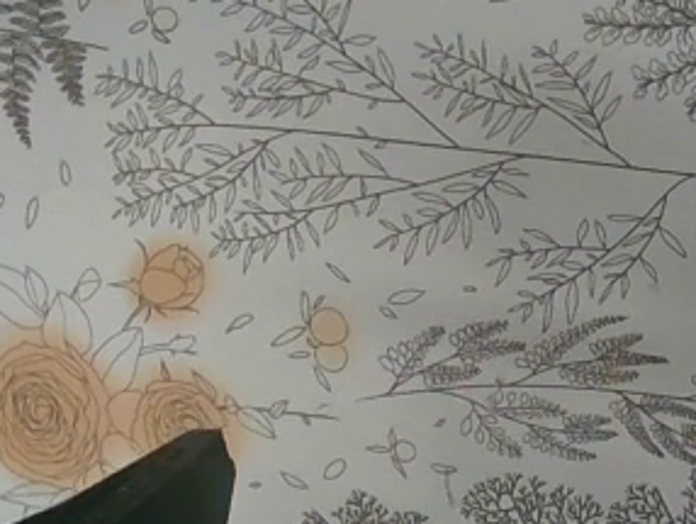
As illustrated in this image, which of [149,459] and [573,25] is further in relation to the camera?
[573,25]

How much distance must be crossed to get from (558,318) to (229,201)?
8.8 centimetres

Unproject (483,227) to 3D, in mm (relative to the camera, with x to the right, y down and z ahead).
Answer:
(33, -8, 227)

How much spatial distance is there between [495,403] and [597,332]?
31 mm

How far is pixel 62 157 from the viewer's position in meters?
0.26

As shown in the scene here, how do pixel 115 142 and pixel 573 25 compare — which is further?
pixel 115 142

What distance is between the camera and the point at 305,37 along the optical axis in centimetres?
23.6

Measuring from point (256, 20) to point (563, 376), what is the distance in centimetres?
11.3

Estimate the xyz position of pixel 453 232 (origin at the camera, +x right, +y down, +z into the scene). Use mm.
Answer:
(26, -7, 229)

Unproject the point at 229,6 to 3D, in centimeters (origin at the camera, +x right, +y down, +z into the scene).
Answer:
(-2.8, -6.1, 24.1)

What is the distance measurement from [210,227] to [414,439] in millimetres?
75

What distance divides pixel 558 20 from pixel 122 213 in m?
0.12

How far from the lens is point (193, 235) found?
0.25 metres

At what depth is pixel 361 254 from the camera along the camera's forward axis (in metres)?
0.24

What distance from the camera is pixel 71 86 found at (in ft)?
0.85

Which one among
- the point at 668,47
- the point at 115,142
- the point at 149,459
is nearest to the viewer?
the point at 149,459

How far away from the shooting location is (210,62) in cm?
24.5

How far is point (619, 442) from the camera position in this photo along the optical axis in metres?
0.22

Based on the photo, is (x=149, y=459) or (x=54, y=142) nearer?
(x=149, y=459)

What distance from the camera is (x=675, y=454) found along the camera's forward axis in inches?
8.59

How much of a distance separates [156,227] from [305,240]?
0.04 metres

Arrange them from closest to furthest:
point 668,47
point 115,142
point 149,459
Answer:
point 149,459, point 668,47, point 115,142

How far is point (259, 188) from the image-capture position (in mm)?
245
